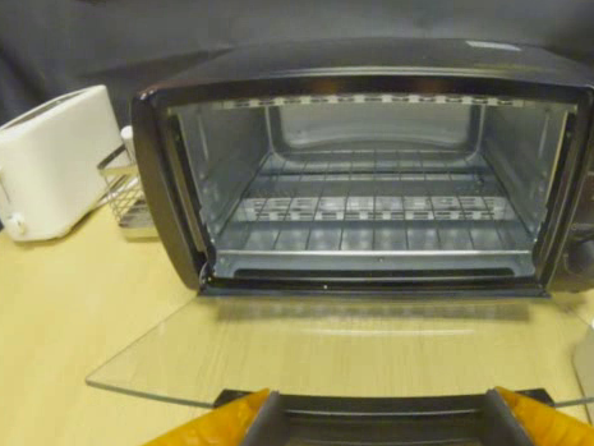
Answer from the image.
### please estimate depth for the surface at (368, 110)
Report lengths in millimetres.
About 447 millimetres

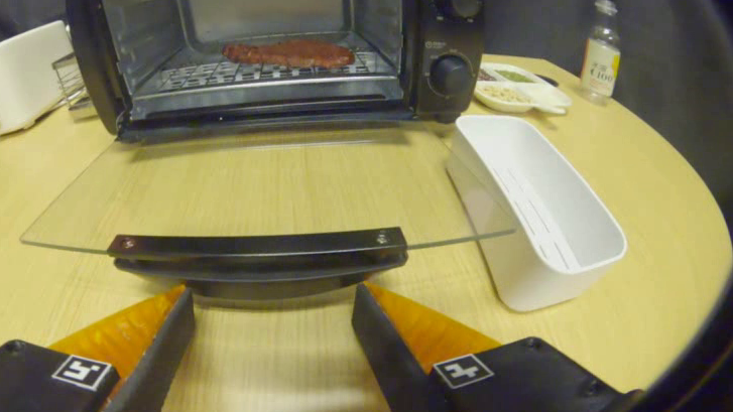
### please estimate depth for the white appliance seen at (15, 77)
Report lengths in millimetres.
About 205 millimetres

